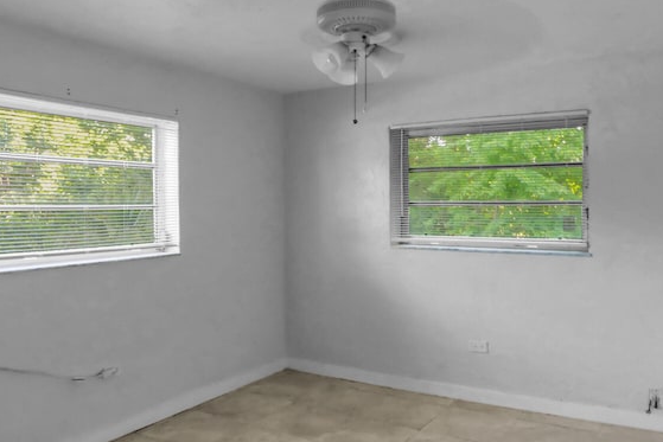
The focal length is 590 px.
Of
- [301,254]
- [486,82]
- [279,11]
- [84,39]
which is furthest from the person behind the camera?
[301,254]

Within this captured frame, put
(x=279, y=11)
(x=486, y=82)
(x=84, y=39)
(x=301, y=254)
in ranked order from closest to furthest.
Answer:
(x=279, y=11) → (x=84, y=39) → (x=486, y=82) → (x=301, y=254)

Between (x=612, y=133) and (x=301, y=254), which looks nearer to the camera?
(x=612, y=133)

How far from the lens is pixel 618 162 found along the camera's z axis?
3.52 metres

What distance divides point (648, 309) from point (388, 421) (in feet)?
5.60

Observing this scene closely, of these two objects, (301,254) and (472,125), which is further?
(301,254)

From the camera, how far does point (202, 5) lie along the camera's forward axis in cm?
264

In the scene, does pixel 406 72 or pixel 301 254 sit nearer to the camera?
pixel 406 72

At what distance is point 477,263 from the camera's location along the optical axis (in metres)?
3.99

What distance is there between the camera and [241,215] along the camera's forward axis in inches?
171

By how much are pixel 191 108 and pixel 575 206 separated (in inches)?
102

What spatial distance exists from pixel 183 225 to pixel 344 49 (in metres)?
1.82

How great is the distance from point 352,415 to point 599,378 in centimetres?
156

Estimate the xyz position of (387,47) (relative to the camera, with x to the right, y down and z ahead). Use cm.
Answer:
(29, -89, 302)

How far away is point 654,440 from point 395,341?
1.72 m

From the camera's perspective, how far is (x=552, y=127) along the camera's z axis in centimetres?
377

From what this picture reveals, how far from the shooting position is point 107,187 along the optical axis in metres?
3.46

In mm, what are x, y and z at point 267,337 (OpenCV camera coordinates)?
(-506, 918, 4644)

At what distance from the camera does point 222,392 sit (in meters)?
4.19

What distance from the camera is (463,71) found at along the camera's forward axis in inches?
154

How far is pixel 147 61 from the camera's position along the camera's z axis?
360 centimetres

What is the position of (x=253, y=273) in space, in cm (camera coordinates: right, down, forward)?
(-60, 40, 448)

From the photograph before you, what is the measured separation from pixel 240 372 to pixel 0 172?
7.23ft
